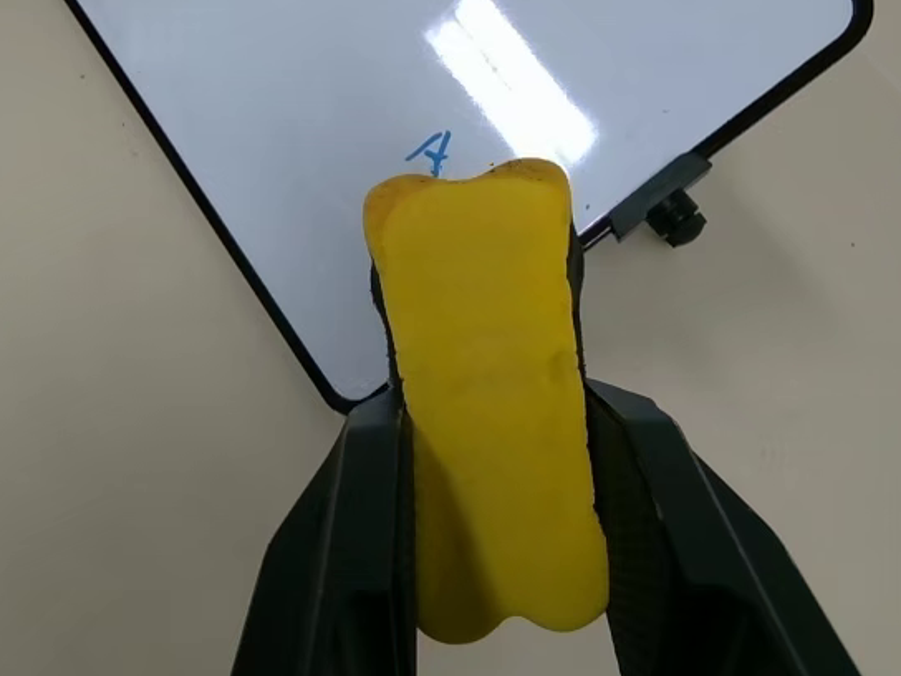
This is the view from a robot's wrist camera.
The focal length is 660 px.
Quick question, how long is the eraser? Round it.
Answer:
2 inches.
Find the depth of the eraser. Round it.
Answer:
3 inches.
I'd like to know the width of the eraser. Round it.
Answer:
1 inch.
